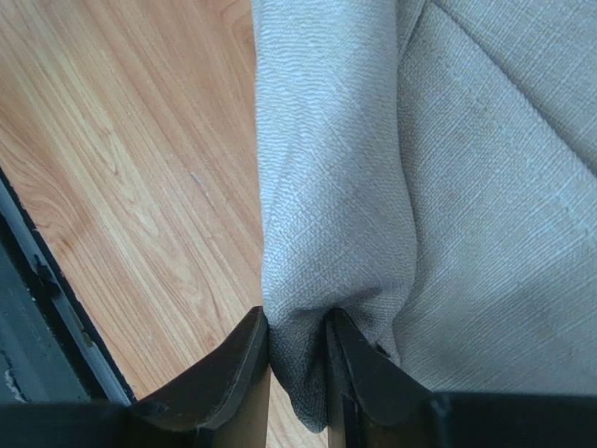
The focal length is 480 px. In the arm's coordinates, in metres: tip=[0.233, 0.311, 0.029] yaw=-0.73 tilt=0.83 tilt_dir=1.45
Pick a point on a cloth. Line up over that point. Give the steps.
Cloth: at (517, 146)
Going straight down, the gripper lands at: (324, 301)
Gap right in the image ≈ 0.058 m
Gap up in the image ≈ 0.052 m
Image right, in the arm's axes = (cos(yaw), sin(yaw)) = (cos(-0.73), sin(-0.73)) = (0.745, -0.667)
Image up, in the arm's axes = (-sin(yaw), cos(yaw)) = (0.667, 0.745)
Move = gap right × image right + gap up × image up = 0.058 × (0.745, -0.667) + 0.052 × (0.667, 0.745) = (0.078, 0.000) m
Target = tip + move = (0.233, 0.311) + (0.078, 0.000) = (0.311, 0.311) m
Distance to move = √(0.078² + 0.000²) = 0.078 m
Lined up before the move (within 0.02 m)? 0.078 ≥ 0.02, so no
